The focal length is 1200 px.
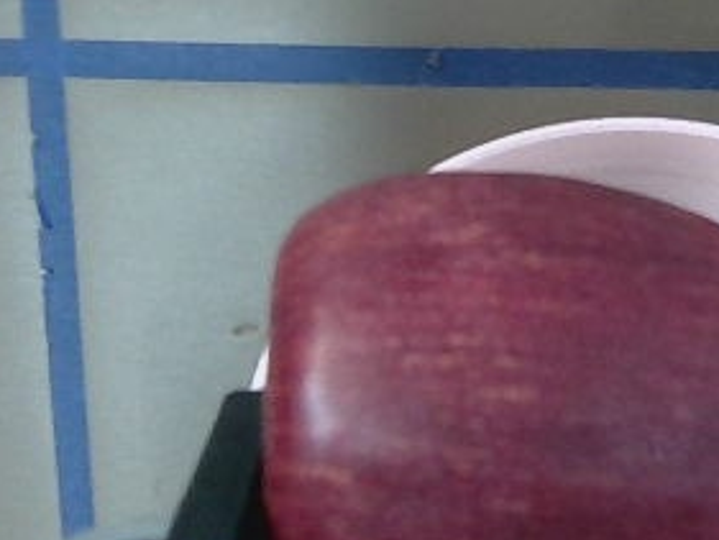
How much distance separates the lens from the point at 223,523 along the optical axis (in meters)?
0.123

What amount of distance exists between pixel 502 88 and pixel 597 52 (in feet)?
0.083

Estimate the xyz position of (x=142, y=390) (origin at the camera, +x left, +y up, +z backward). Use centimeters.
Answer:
(5.9, -3.2, -33.8)

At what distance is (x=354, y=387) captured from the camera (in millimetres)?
124

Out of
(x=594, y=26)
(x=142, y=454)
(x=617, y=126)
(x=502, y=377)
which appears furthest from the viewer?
(x=142, y=454)

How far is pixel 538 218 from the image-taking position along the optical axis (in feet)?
0.445

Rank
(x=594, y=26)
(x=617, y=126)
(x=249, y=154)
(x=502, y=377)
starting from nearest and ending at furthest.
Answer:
(x=502, y=377)
(x=617, y=126)
(x=594, y=26)
(x=249, y=154)

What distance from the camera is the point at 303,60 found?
0.301m

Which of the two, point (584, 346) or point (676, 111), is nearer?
point (584, 346)

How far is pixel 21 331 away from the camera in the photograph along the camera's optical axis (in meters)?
0.337

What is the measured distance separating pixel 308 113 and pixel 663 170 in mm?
91

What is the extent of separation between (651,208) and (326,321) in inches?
1.68

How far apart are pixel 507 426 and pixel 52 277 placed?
233 mm

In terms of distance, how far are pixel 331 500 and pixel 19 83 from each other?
0.730ft

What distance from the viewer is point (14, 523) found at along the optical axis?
35.8 centimetres

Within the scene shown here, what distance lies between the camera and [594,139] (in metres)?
0.271

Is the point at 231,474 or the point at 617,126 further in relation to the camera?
the point at 617,126

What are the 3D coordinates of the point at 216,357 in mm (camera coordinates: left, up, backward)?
(38, -23, -332)

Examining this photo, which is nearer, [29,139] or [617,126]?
[617,126]

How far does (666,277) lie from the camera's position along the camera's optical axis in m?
0.130

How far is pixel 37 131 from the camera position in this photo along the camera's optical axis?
1.043ft

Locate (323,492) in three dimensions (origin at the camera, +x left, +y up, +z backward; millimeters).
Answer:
(3, -22, -122)

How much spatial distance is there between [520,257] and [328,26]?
0.180 m
